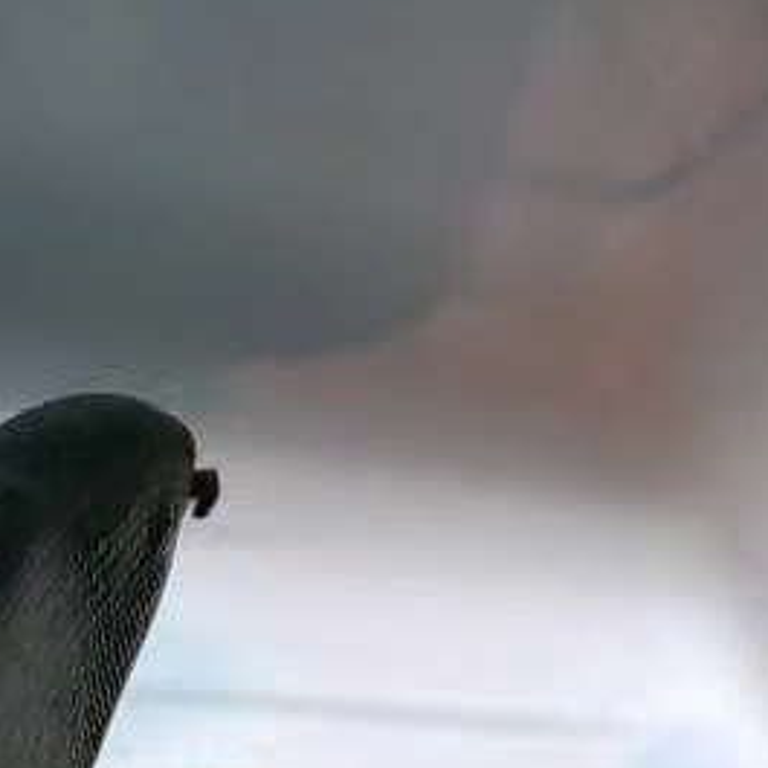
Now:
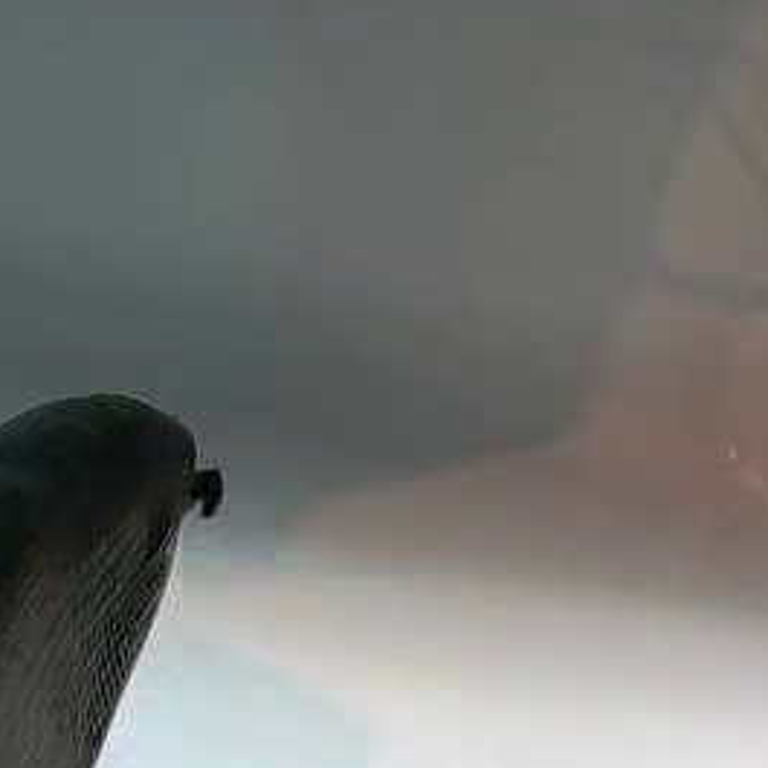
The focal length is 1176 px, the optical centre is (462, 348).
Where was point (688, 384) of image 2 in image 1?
[549, 282]
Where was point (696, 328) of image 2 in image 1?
[557, 226]
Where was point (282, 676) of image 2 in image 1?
hidden
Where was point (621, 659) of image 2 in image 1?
[483, 550]
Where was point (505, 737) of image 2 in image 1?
[364, 628]
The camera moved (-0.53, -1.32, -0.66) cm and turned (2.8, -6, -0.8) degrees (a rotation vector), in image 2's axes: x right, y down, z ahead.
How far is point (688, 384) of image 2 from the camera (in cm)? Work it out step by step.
Match in image 1: (549, 282)
Lens distortion: small
With the camera's turn undone = (549, 282) rotated by (-2.8, 6, 0.8) degrees = (675, 341)
Parallax in y = 341 - 384 = -43 px
Pixels from centre = 341 - 348 = -7 px
Depth = (focal length * move down - pixels from centre * move ahead) / parallax = (1176 * (-1.32) - (-7) * (-0.66)) / (-43) = (-1552.32 - 4.62) / (-43) = -1556.94 / (-43) = 36.2 cm
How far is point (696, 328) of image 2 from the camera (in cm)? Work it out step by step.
Match in image 1: (557, 226)
Lens distortion: small
With the camera's turn undone = (557, 226) rotated by (-2.8, 6, 0.8) degrees = (683, 285)
Parallax in y = 285 - 328 = -43 px
Pixels from centre = 285 - 348 = -63 px
Depth = (focal length * move down - pixels from centre * move ahead) / parallax = (1176 * (-1.32) - (-63) * (-0.66)) / (-43) = (-1552.32 - 41.58) / (-43) = -1593.9 / (-43) = 37.1 cm
